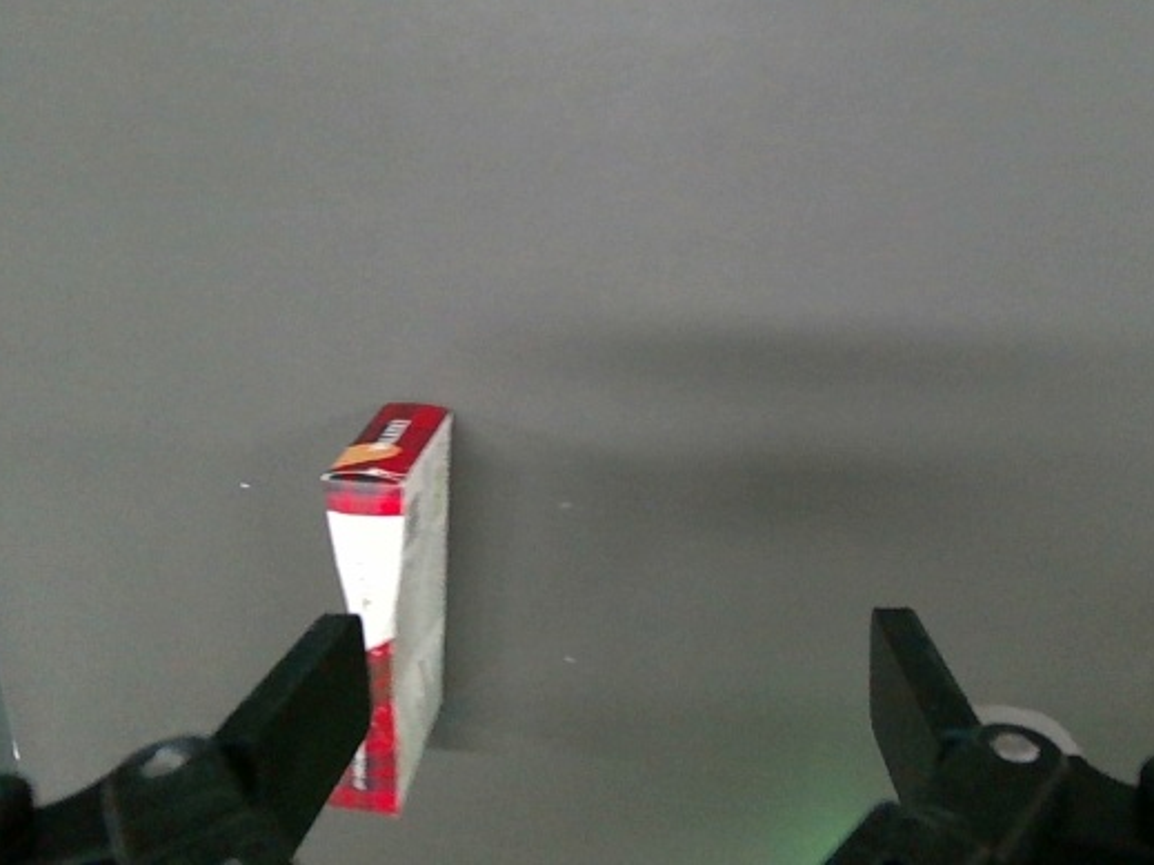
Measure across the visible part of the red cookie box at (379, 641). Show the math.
Physical size ≈ 22.7 cm
Edges: (374, 812), (388, 405)
Apparent size = √((388 - 374)² + (812 - 405)²) = 407 px
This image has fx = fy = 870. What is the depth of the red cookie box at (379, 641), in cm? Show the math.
Depth = focal length · physical size / apparent size = 870 · 22.7 / 407 = 48.5 cm
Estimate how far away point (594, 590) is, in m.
0.559
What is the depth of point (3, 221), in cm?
50.1
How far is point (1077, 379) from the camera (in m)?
0.508
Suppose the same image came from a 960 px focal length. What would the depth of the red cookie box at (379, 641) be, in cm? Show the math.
Depth = focal length · physical size / apparent size = 960 · 22.7 / 407 = 53.5 cm
